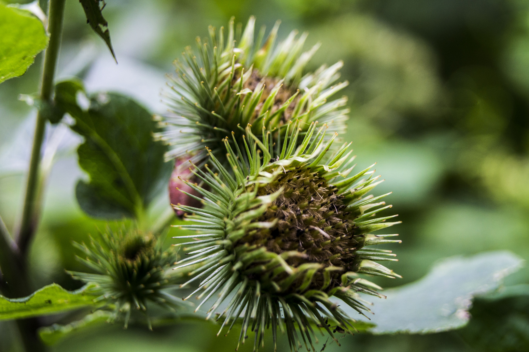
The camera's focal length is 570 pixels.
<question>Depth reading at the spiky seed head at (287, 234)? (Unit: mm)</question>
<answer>81</answer>
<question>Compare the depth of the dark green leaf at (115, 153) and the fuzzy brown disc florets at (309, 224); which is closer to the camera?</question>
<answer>fuzzy brown disc florets</answer>
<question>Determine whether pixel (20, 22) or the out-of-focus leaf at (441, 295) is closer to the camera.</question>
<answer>pixel (20, 22)</answer>
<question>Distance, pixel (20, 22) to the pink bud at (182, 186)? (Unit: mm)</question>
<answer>34</answer>
